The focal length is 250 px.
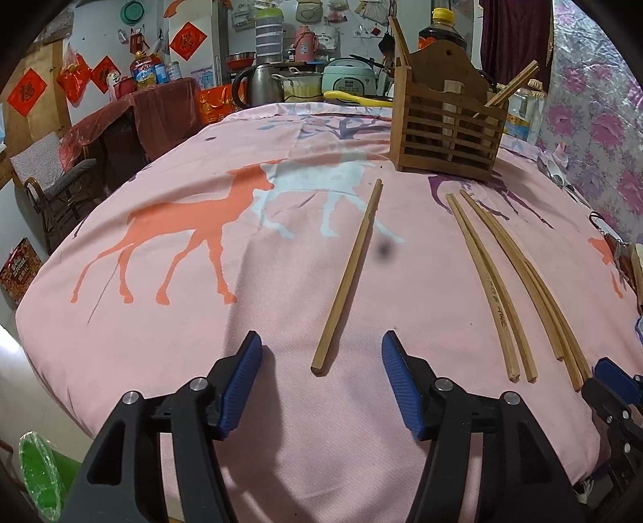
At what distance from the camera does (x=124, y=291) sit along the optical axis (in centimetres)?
14.2

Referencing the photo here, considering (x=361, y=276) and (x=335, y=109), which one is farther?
(x=335, y=109)

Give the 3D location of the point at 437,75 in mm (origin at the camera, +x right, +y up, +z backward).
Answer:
(152, 265, -222)

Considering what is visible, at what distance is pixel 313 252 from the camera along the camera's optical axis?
172 mm

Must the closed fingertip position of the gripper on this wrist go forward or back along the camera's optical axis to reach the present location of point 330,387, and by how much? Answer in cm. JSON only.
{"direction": "back", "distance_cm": 2.4}

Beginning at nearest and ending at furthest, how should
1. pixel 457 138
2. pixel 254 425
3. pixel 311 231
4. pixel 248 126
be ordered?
1. pixel 254 425
2. pixel 311 231
3. pixel 457 138
4. pixel 248 126

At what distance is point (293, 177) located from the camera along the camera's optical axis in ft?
0.832

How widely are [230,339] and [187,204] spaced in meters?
0.171

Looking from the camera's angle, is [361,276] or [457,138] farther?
[457,138]

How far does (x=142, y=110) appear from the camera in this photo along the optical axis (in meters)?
0.967

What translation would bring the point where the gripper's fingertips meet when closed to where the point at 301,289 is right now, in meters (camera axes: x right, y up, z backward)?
(-0.013, 0.025, -0.018)

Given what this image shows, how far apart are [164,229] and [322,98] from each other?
0.869 metres

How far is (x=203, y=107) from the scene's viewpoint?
150.9 cm

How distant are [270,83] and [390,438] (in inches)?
43.00

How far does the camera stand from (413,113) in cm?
23.0

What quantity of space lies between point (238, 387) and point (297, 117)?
23.07 inches

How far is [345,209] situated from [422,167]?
0.486 feet

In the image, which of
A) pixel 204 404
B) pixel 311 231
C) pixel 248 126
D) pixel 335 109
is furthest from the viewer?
pixel 335 109

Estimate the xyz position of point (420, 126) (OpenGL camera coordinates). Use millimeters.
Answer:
(116, 176, -242)

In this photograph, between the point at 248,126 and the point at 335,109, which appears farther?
the point at 335,109

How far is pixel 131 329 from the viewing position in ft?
0.398

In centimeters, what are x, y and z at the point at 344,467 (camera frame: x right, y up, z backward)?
(0.9, -8.1, -8.0)

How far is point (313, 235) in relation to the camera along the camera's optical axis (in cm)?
18.5

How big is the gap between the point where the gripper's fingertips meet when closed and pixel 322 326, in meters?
0.007

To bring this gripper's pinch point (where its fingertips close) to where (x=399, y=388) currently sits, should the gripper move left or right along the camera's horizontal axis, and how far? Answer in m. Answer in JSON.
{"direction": "right", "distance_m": 0.030}

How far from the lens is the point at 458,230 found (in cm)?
19.6

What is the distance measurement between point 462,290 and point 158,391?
0.639 ft
